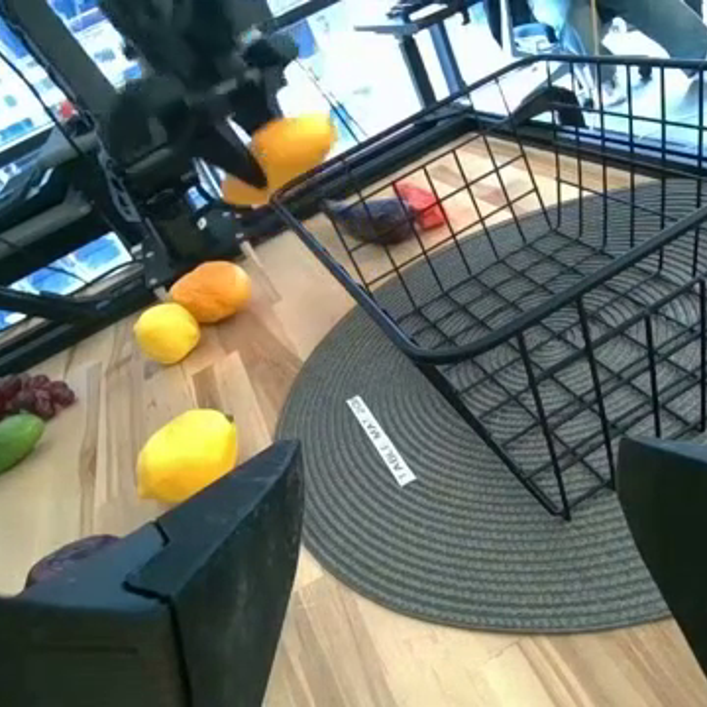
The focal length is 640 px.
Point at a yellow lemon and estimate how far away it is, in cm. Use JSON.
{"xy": [189, 450], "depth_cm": 38.7}
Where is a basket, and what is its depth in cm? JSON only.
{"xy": [613, 218], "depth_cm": 49.3}
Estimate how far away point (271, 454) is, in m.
0.098
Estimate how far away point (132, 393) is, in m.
0.563
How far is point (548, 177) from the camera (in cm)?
60.5
